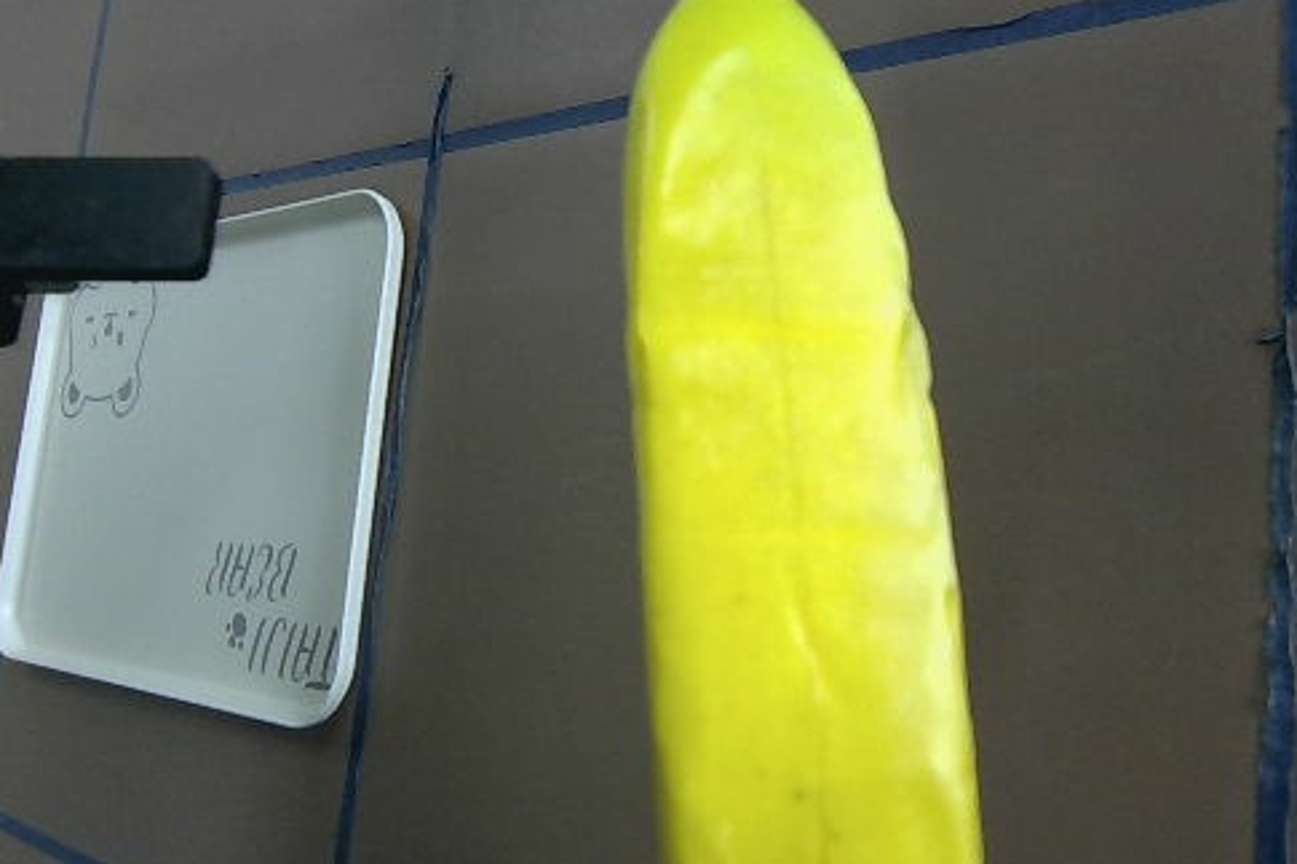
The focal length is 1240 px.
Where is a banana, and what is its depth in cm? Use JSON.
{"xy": [798, 555], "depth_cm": 13.4}
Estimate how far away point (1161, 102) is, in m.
0.388
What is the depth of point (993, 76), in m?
0.427
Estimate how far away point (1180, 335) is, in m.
0.372
